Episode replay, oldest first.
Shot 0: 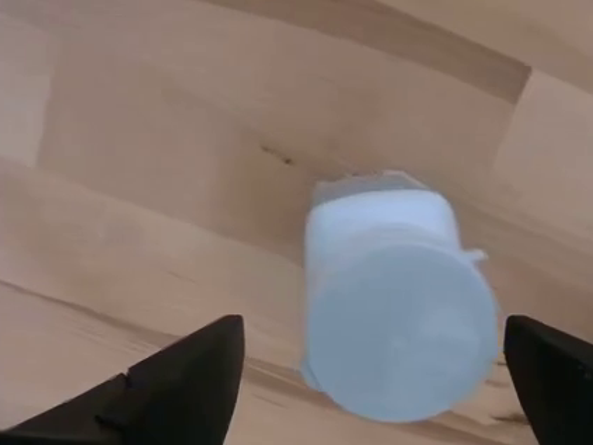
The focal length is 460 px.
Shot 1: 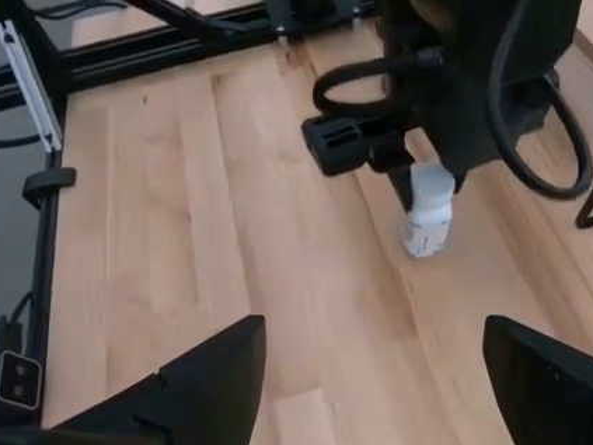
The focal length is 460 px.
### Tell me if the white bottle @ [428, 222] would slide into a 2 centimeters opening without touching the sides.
Nope

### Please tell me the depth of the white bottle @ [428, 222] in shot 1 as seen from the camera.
39.2 centimeters

